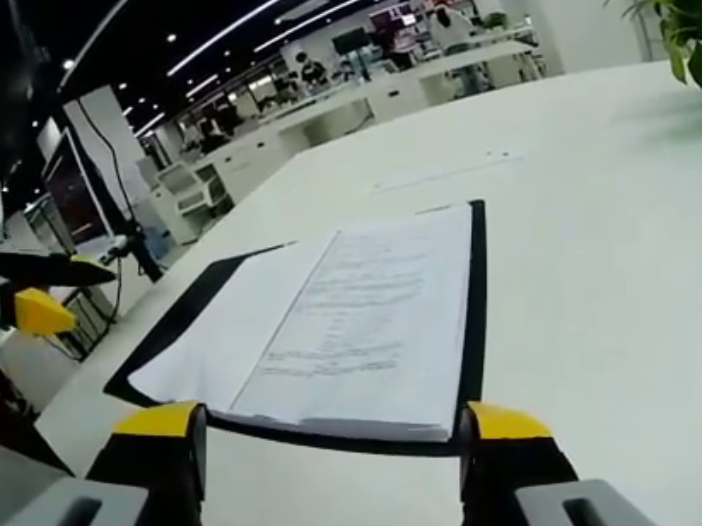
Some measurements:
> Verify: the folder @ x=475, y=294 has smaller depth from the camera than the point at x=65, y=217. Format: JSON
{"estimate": true}
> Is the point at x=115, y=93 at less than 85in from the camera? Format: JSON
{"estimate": false}
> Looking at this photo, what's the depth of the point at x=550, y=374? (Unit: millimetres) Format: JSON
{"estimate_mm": 202}
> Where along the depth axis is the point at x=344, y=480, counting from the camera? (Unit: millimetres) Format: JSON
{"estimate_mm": 200}
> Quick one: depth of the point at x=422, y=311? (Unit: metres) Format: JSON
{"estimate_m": 0.294}
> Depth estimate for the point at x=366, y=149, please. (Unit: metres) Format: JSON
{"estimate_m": 0.891}
